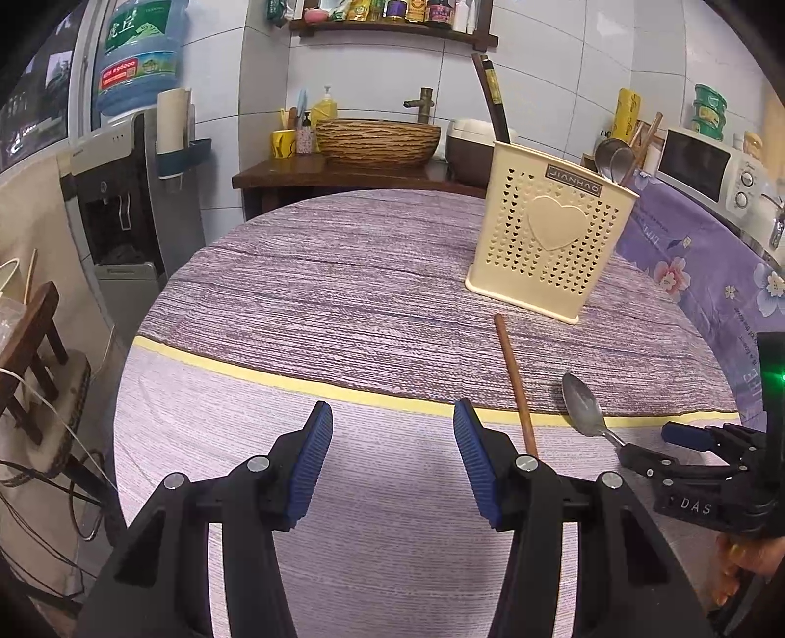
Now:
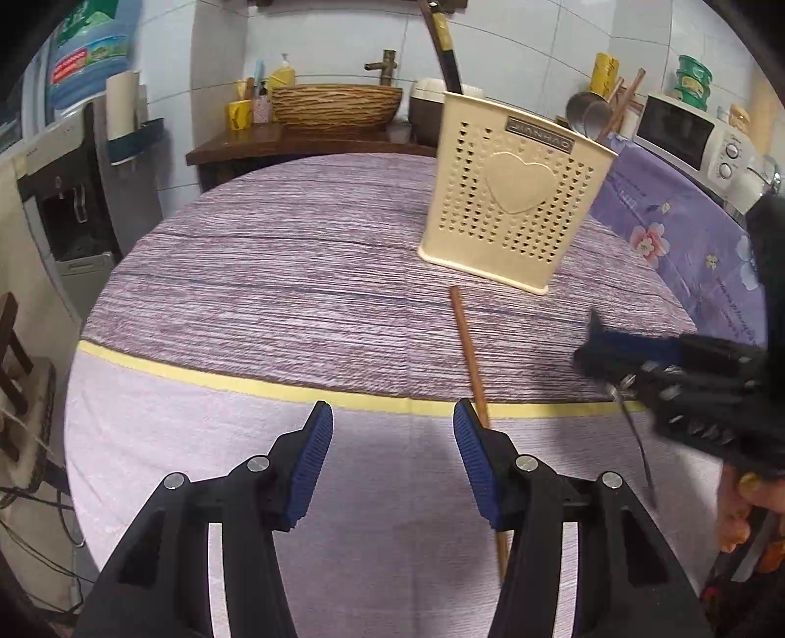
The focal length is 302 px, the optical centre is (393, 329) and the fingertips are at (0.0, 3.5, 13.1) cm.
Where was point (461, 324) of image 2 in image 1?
[505, 346]
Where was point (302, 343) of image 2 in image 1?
[368, 355]
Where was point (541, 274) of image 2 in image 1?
[574, 305]
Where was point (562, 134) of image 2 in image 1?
[592, 180]
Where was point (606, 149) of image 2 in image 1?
[629, 192]
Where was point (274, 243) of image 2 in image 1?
[334, 267]
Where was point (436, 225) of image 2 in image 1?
[483, 259]
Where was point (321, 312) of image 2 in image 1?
[383, 330]
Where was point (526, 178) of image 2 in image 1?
[561, 219]
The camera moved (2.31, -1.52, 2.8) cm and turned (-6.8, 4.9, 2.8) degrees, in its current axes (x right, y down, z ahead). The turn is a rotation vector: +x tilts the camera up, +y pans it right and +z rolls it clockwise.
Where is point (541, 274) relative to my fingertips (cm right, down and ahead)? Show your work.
Same point in image 1: (574, 305)
Lens distortion: too large to triangulate
Estimated depth ≈ 25.3 cm
Right of the camera ≈ 13.8 cm
Down from the camera ≈ -5.1 cm
Offset = (right, down, depth) − fingertips = (13.8, -5.1, 25.3) − (0.0, 3.5, 13.1) = (13.8, -8.6, 12.2) cm
If I closed now, would that point be between the fingertips? no
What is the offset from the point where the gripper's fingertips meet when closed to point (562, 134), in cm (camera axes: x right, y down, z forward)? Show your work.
Same point in image 1: (592, 180)
Lens distortion: too large to triangulate
Estimated depth ≈ 15.8 cm
Right of the camera ≈ 12.2 cm
Down from the camera ≈ -14.1 cm
Offset = (right, down, depth) − fingertips = (12.2, -14.1, 15.8) − (0.0, 3.5, 13.1) = (12.2, -17.6, 2.7) cm
If I closed now, would that point be between the fingertips? no
